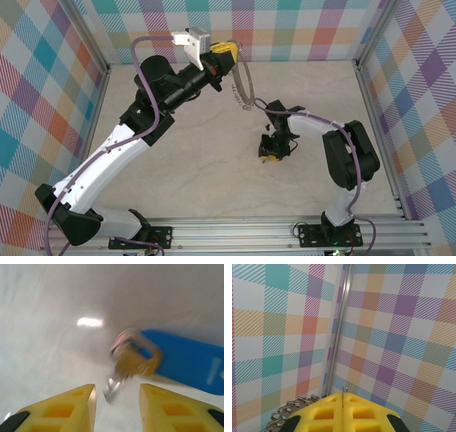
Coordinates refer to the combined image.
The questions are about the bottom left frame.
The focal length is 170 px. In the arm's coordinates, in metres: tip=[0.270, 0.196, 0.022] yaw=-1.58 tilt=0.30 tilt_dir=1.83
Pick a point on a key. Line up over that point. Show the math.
Key: at (129, 361)
Spot straight below the gripper: (122, 376)
Error right in the image ≈ 0.005 m
Error up in the image ≈ 0.017 m
Image right, in the arm's axes = (cos(yaw), sin(yaw)) = (cos(-1.58), sin(-1.58)) = (-0.009, -1.000)
Image up, in the arm's axes = (-sin(yaw), cos(yaw)) = (1.000, -0.009)
Move = error right · image right + error up · image up = 0.005 · (-0.009, -1.000) + 0.017 · (1.000, -0.009) = (0.017, -0.005) m
Target = tip + move = (0.270, 0.196) + (0.017, -0.005) = (0.287, 0.191) m
Distance to move = √(0.017² + (-0.005)²) = 0.018 m
Lined up to begin with (within 0.02 m)? 0.018 < 0.02, so yes
